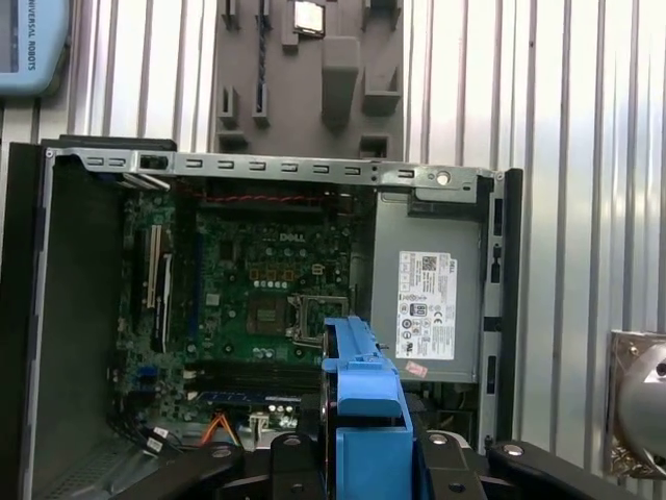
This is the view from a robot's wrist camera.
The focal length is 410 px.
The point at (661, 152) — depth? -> I'd say 471 millimeters.
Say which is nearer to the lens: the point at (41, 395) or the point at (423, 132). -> Closer: the point at (41, 395)
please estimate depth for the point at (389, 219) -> Maybe 302 millimeters.
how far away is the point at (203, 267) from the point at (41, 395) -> 186 millimeters or so.
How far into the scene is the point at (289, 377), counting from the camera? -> Around 431 millimeters.
